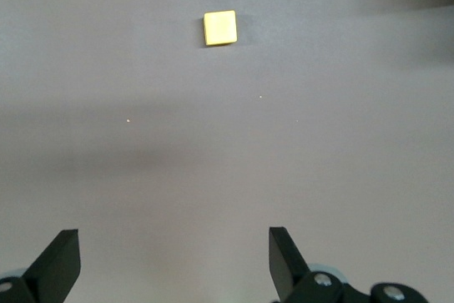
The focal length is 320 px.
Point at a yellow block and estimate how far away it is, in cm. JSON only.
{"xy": [220, 23], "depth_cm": 51.7}
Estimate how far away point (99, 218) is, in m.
0.625
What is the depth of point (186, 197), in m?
0.615
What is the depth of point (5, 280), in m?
0.106
